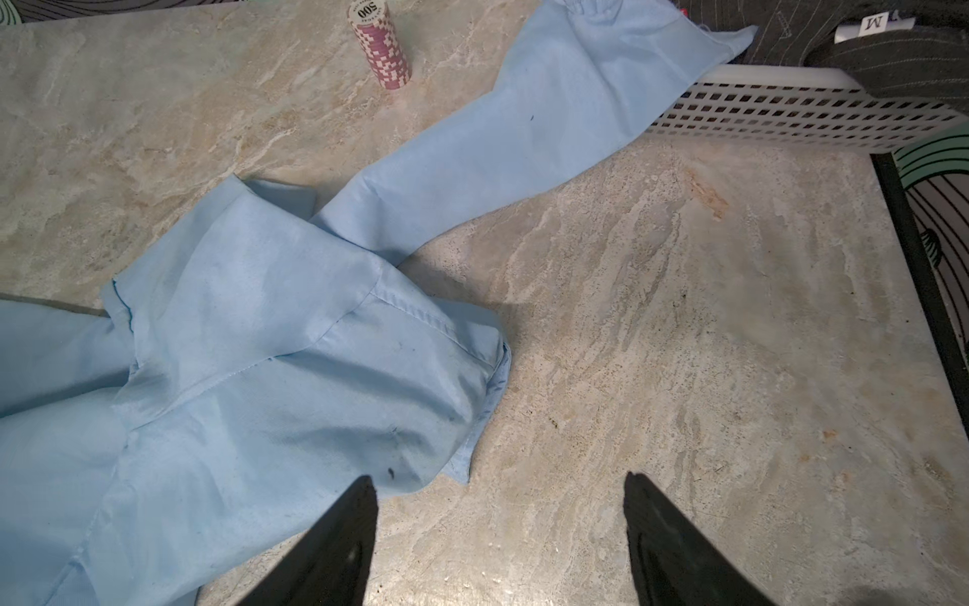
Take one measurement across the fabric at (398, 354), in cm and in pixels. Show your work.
Actual span ≈ 29.9 cm
Edge pixels: (308, 190), (467, 478)
Span in pixels = √((467 - 308)² + (478 - 190)²) = 329 px
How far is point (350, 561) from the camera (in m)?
0.079
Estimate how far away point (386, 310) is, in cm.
26.2
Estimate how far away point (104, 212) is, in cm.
36.7
